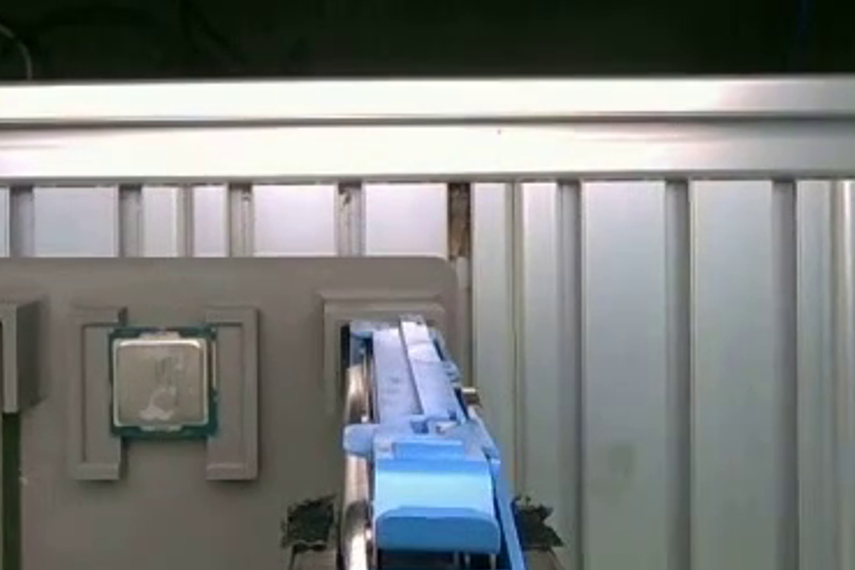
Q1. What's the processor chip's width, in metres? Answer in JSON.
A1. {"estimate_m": 0.034}

